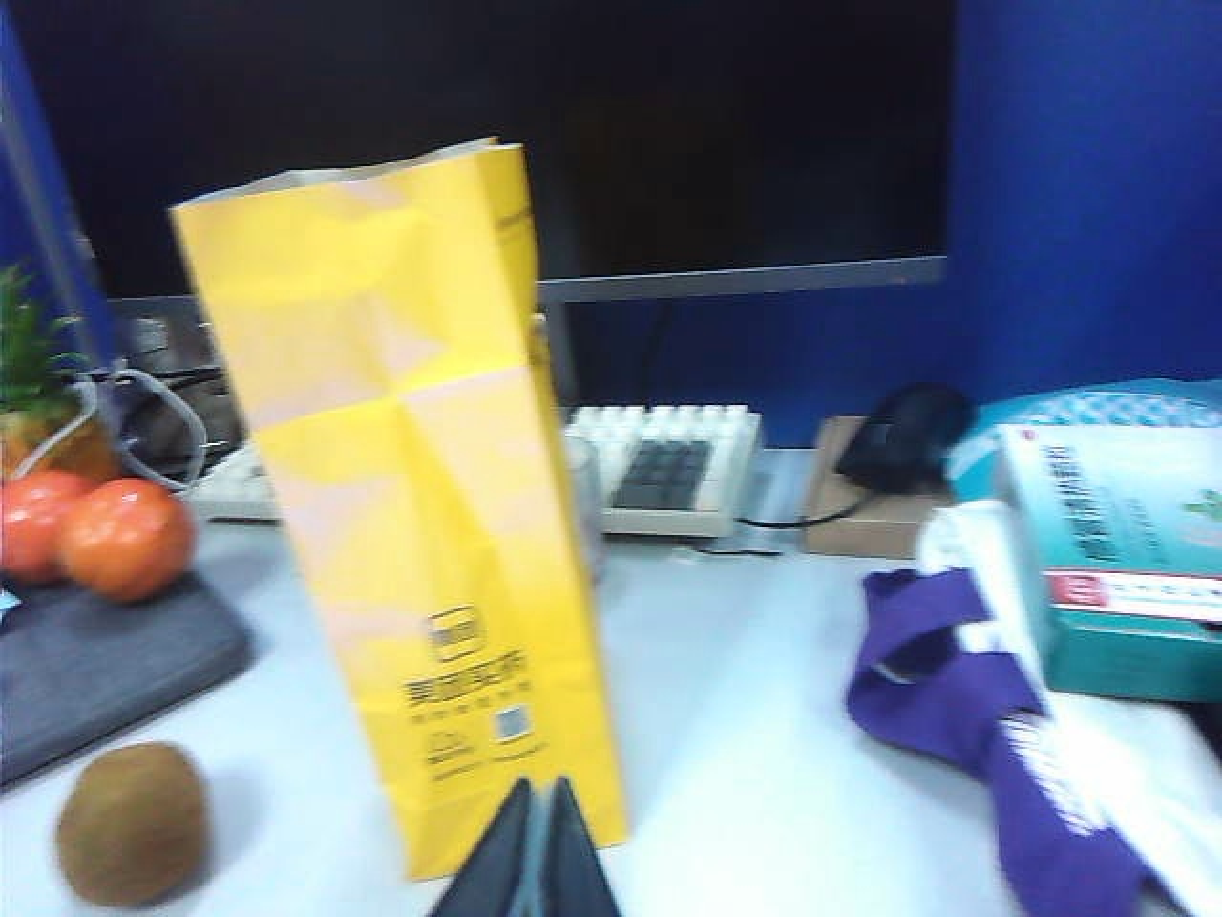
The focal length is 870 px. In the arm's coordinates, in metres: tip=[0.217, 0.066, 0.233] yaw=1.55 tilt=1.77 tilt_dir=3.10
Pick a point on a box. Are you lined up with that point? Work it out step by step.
Box: at (1125, 556)
Spot straight below the gripper: below the image
Gap right in the image ≈ 0.190 m
Gap up in the image ≈ 0.239 m
Image right, in the arm's axes = (cos(yaw), sin(yaw)) = (cos(1.55), sin(1.55)) = (0.021, 1.000)
Image up, in the arm's axes = (-sin(yaw), cos(yaw)) = (-1.000, 0.021)
Move = gap right · image right + gap up · image up = 0.190 · (0.021, 1.000) + 0.239 · (-1.000, 0.021) = (-0.235, 0.195) m
Target = tip + move = (0.217, 0.066) + (-0.235, 0.195) = (-0.018, 0.261) m
Distance to move = √((-0.235)² + 0.195²) = 0.305 m
Lined up (within 0.02 m)? 0.305 ≥ 0.02, so no
